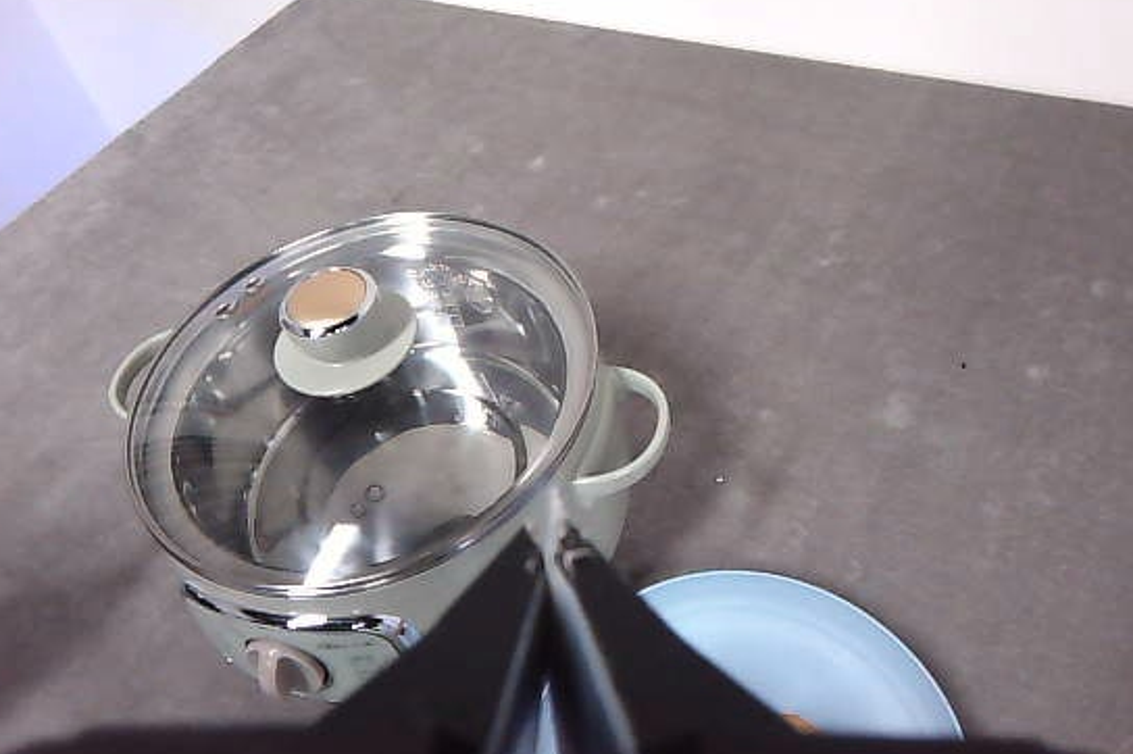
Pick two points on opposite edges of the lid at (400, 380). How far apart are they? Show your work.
True span: about 23.7 cm
Edges: (152, 530), (573, 277)
Span in pixels = sqrt((573 - 152)^2 + (530 - 277)^2) = 491 px
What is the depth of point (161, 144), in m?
0.909
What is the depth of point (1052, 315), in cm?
58.7
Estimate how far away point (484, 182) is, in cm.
78.1
